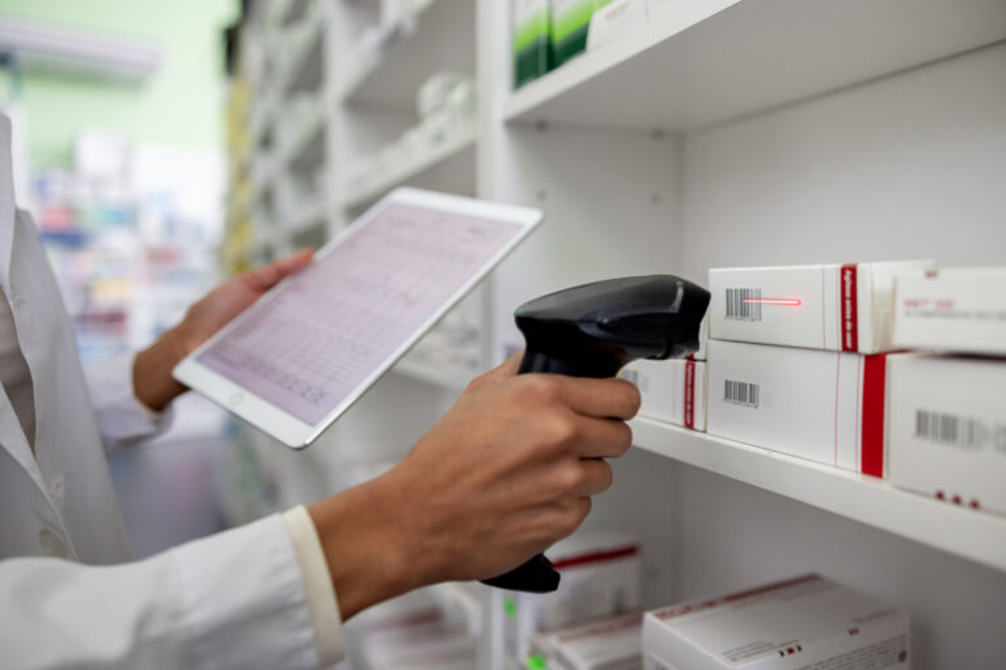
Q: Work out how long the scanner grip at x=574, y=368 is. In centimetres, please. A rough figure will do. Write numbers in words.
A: eleven centimetres
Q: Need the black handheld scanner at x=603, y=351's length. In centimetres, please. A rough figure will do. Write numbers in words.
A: fourteen centimetres
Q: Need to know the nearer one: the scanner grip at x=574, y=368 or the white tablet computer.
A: the scanner grip
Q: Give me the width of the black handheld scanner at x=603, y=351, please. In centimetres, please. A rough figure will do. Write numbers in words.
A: seven centimetres
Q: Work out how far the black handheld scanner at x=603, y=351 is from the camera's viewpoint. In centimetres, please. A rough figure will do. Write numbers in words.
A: thirty-five centimetres
